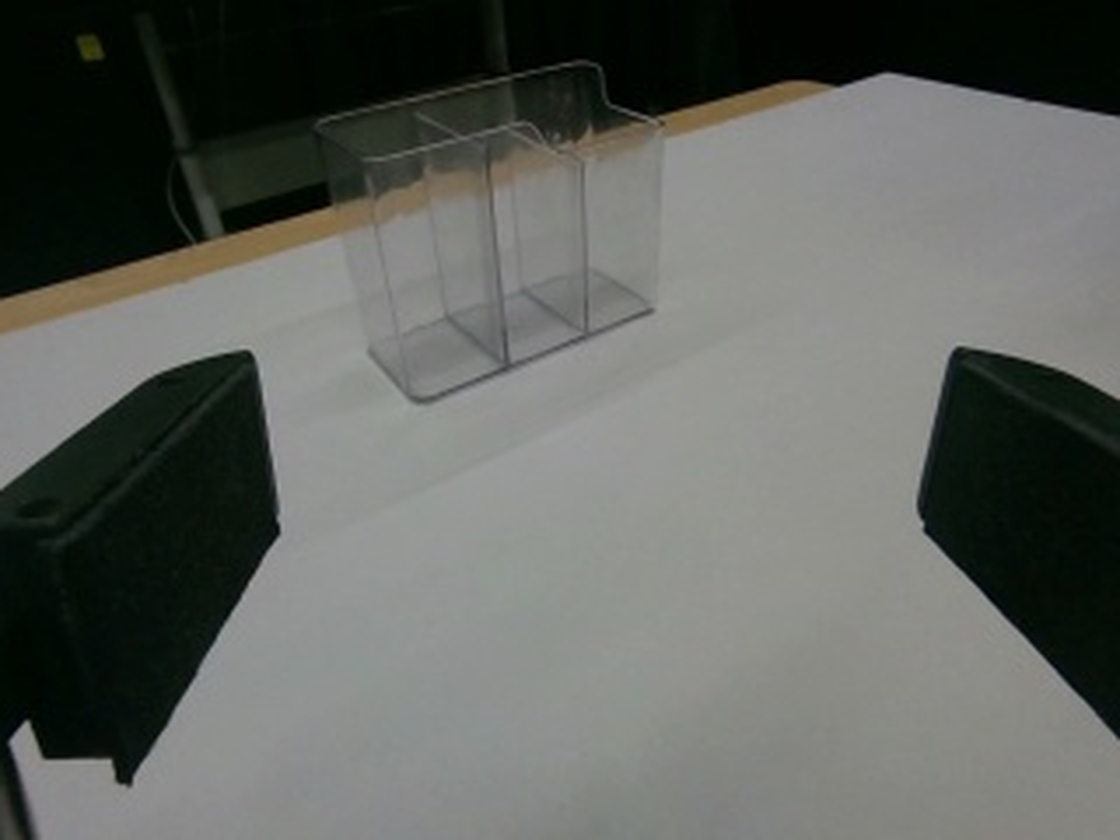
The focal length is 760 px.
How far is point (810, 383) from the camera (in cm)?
30.7
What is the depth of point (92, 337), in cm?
38.8
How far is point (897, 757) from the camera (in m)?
0.178
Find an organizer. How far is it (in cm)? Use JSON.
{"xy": [491, 173], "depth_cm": 27.5}
